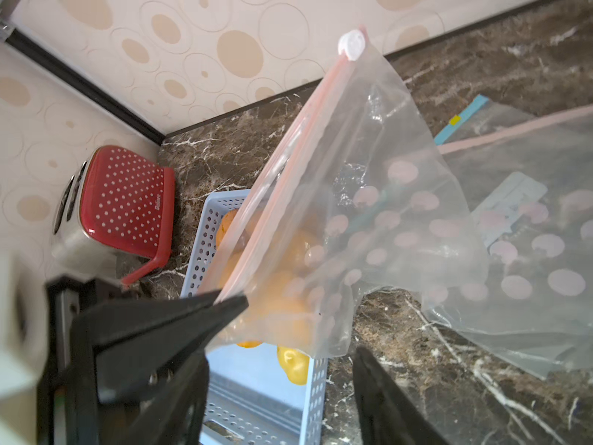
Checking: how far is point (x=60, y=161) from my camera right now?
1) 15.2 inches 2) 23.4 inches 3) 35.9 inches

2

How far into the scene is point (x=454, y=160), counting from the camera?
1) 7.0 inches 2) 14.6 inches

2

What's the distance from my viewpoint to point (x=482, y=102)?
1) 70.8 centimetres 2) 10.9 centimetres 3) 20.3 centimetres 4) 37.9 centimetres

4

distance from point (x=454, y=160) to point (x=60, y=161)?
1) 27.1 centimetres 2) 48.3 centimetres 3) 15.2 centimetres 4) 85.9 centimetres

4

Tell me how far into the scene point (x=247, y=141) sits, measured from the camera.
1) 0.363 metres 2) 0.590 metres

2

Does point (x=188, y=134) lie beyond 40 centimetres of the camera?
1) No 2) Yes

2

